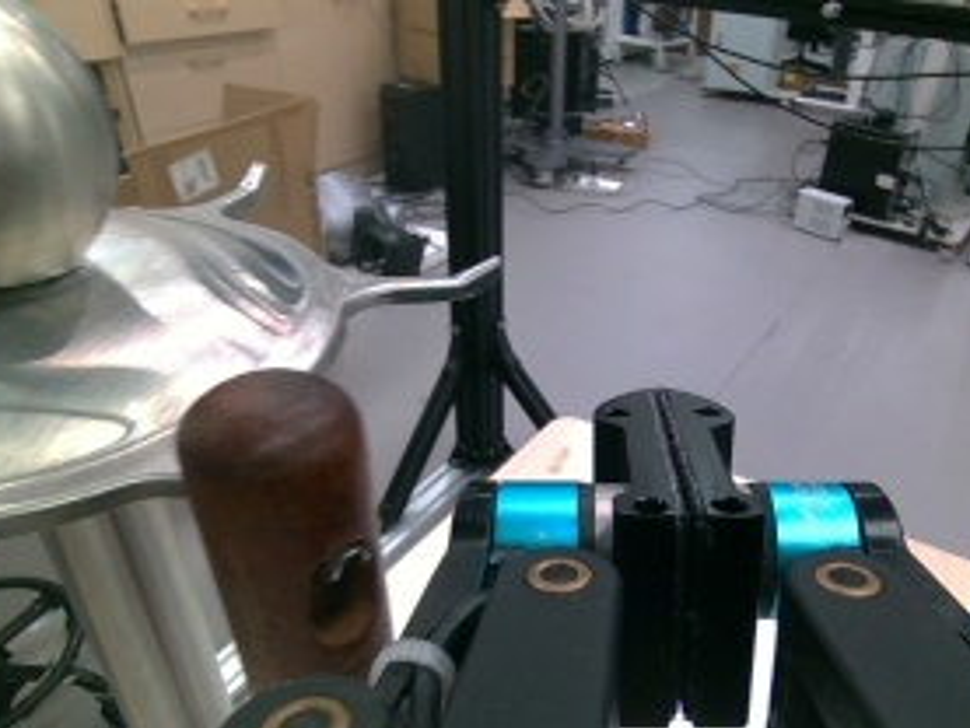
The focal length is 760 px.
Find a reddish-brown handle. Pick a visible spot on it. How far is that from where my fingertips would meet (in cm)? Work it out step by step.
Where the fingertips would meet: pixel (651, 462), depth ≈ 11.2 cm
Reddish-brown handle: pixel (274, 463), depth ≈ 7.3 cm
Forward = object depth − fingertip depth = 7.3 − 11.2 = -3.9 cm
Right of the fingertips ≈ -4.0 cm
Down from the fingertips ≈ -0.2 cm
Distance = √(forward² + right² + down²) = √((-3.9)² + (-4.0)² + (-0.2)²) = 5.6 cm
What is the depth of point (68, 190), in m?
0.097
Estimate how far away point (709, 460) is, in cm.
9.4
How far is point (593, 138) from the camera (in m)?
3.840
